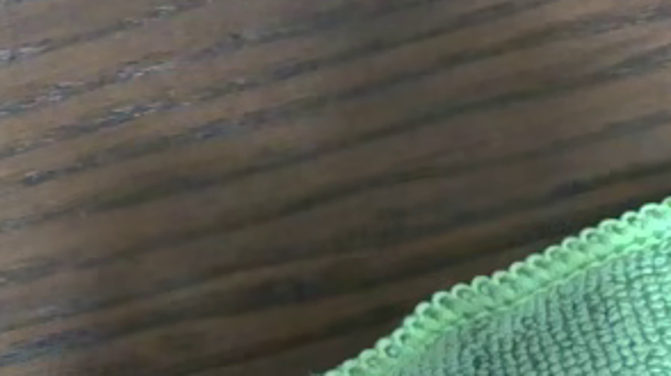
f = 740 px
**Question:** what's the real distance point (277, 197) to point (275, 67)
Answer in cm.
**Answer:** 1.8

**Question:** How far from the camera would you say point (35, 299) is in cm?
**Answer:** 10.1

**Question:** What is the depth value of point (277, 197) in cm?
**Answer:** 10.2

